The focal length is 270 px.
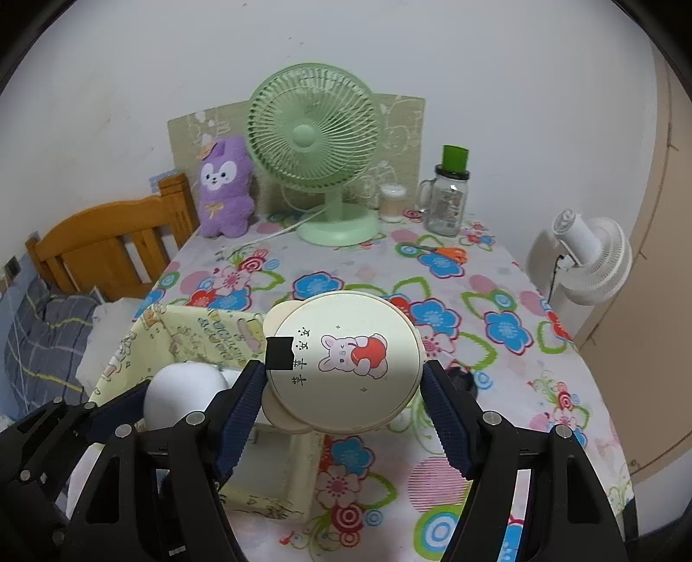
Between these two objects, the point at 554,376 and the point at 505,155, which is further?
the point at 505,155

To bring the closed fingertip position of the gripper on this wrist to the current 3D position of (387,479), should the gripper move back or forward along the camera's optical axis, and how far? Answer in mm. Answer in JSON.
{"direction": "forward", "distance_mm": 67}

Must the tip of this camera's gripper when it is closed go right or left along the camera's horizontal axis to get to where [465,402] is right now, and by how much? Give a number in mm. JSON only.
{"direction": "right", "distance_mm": 43}

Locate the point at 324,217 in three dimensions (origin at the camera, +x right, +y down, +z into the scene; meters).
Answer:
(-0.039, -0.161, 0.530)

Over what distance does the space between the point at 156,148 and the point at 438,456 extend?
801mm

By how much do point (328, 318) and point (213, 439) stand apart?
7.9cm

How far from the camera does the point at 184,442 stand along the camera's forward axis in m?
0.060

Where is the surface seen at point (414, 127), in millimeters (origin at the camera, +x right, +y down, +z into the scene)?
(160, -378, 495)

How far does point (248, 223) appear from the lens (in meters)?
0.579

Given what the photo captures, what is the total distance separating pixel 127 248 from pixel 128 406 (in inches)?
31.29

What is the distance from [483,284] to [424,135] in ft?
1.198

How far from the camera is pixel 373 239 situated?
1.671ft

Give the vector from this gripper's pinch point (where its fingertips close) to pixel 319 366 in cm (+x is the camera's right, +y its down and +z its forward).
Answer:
(-1.2, -0.5, -1.4)

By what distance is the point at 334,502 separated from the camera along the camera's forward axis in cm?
18.0

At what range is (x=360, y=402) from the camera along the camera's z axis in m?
0.105

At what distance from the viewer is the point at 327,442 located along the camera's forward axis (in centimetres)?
22.7

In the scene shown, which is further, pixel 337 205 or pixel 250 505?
pixel 337 205

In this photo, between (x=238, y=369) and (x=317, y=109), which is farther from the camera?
(x=317, y=109)

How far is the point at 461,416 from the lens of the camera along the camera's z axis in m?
0.075

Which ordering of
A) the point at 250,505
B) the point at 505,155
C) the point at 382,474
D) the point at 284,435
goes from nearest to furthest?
the point at 250,505, the point at 382,474, the point at 284,435, the point at 505,155

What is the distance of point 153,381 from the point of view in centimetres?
11.3

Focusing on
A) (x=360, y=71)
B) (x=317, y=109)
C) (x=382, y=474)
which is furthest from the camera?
(x=360, y=71)

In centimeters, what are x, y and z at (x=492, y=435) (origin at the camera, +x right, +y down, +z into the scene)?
(4.5, 4.2, 6.3)

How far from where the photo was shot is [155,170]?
0.500 meters

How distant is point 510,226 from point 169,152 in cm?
94.9

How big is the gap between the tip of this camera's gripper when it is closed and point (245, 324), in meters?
0.128

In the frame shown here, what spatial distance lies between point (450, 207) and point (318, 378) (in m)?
0.478
